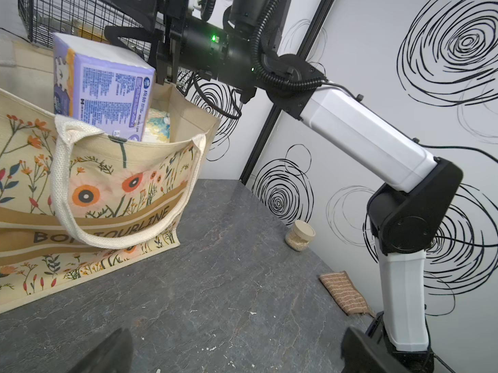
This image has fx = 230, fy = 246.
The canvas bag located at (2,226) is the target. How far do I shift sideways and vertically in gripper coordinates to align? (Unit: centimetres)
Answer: 27.9cm to the left, then 5.3cm down
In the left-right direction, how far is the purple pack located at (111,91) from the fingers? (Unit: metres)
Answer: 0.147m to the left
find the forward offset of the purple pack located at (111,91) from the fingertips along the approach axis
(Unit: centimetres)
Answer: 23.0cm
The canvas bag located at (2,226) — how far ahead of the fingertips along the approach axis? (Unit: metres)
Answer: 0.170m
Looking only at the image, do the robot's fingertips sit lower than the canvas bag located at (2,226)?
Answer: yes
